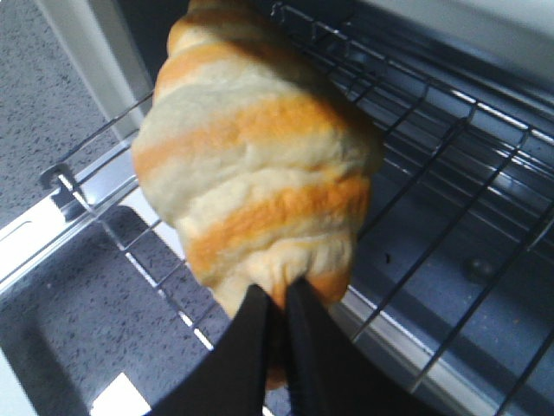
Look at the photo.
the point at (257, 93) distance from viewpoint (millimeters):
121
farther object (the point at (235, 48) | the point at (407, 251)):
point at (407, 251)
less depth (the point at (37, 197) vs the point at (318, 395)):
point at (318, 395)
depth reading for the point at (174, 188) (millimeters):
115
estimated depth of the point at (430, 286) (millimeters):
218
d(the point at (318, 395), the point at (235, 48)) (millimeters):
101
